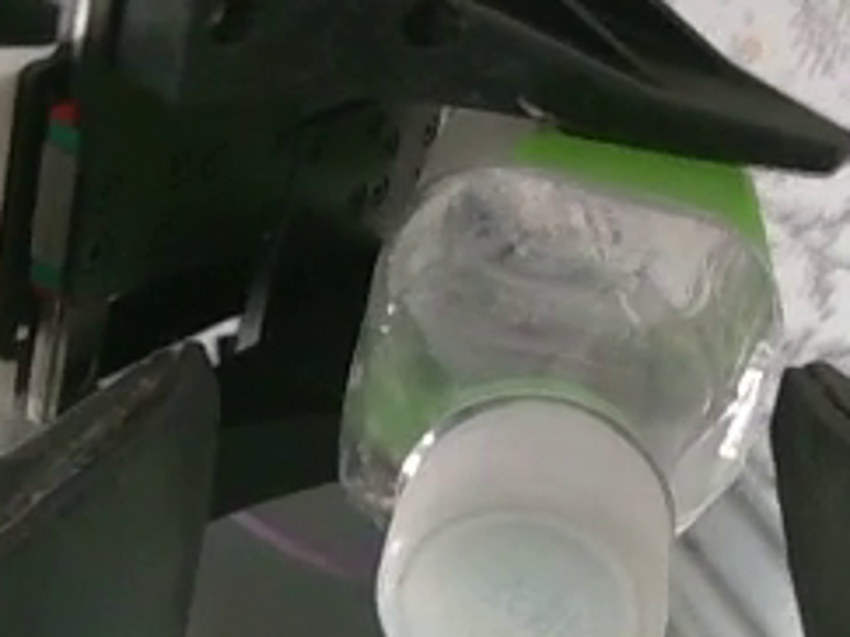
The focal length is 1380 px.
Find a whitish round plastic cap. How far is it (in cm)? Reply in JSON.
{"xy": [526, 551], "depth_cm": 15.9}
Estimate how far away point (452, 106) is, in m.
0.221
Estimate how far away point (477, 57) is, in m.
0.215
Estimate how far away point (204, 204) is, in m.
0.229
